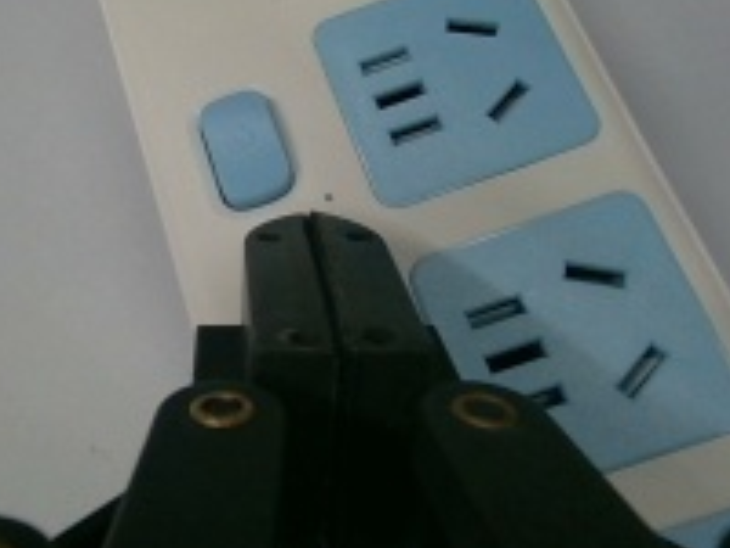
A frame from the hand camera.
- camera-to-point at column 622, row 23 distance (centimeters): 15.7
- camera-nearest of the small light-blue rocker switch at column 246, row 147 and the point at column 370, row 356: point at column 370, row 356
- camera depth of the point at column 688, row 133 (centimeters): 15.2
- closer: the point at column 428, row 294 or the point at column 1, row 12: point at column 428, row 294
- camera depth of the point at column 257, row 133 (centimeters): 11.8
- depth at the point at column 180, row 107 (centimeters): 12.1
